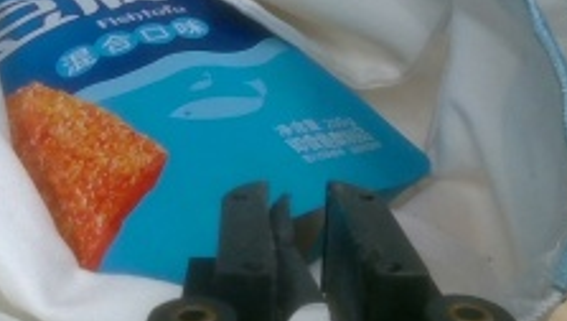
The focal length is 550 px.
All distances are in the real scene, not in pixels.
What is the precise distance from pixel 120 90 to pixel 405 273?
0.134 meters

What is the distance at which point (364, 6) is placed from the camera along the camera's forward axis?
222 mm

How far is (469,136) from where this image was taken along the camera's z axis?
0.168 metres

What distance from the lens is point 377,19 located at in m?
0.222

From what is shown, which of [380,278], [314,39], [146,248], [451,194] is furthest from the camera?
[314,39]

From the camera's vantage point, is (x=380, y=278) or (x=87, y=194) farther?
(x=87, y=194)

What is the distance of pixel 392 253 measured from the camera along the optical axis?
77mm

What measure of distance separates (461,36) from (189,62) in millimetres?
91

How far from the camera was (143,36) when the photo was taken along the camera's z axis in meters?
0.203

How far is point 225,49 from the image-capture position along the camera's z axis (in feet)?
0.690

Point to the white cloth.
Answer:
(293, 314)

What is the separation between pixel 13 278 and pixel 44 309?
0.041 feet

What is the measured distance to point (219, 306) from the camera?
7.0 centimetres

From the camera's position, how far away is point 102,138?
0.542 feet

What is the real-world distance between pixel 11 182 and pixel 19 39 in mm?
84

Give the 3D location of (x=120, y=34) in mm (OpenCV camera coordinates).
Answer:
(-61, -47, 204)

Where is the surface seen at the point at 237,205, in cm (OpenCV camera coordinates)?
(-0.8, 0.8, 9.8)

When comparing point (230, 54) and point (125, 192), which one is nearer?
point (125, 192)
